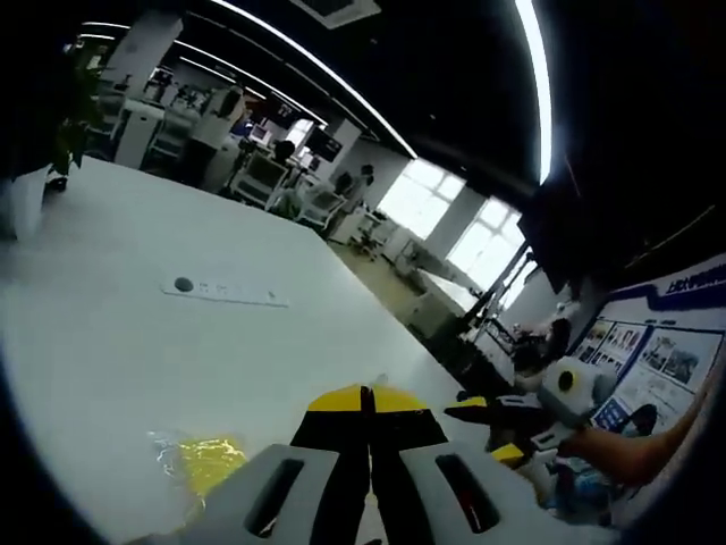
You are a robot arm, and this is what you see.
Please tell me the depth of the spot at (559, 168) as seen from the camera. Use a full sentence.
The distance between the lens and the spot at (559, 168) is 0.57 meters.

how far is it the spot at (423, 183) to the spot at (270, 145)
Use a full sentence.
The spot at (423, 183) and the spot at (270, 145) are 3.76 meters apart.

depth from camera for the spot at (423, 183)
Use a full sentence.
Seen from the camera, the spot at (423, 183) lies at a depth of 5.44 meters.

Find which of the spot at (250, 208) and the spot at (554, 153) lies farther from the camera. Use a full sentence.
Given the spot at (250, 208) and the spot at (554, 153), the farther one from the lens is the spot at (554, 153).

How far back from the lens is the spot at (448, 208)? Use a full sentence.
The range from the camera to the spot at (448, 208) is 5.04 meters.

